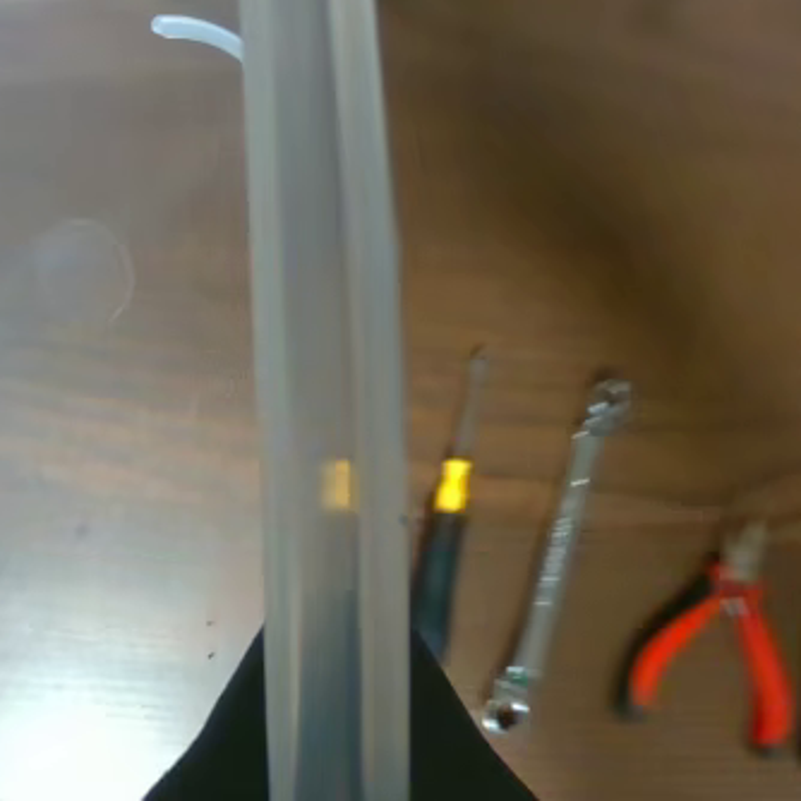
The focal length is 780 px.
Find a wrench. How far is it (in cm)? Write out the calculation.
Location: (509, 706)
Endpoints: (499, 732), (615, 379)
Apparent size = sqrt((615 - 499)**2 + (732 - 379)**2) = 372 px
Physical size ~ 17.2 cm
Depth = focal length * physical size / apparent size = 780 * 17.2 / 372 = 36.1 cm
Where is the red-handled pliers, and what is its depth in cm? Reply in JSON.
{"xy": [727, 593], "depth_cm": 36.6}
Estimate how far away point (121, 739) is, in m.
0.334
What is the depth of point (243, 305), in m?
0.354
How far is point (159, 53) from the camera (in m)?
0.357
